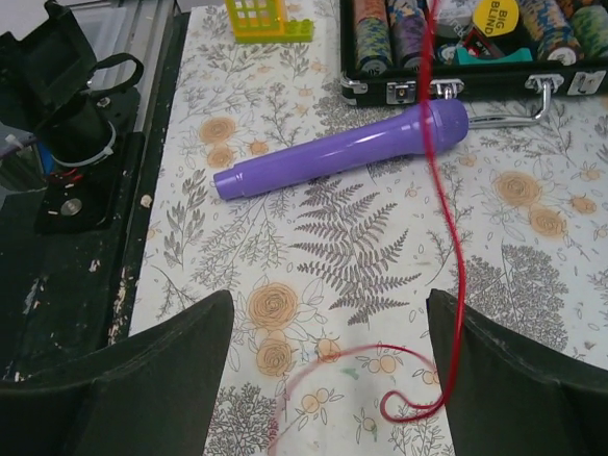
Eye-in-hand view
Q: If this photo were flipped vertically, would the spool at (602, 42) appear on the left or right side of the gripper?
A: right
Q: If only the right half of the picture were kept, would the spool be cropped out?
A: no
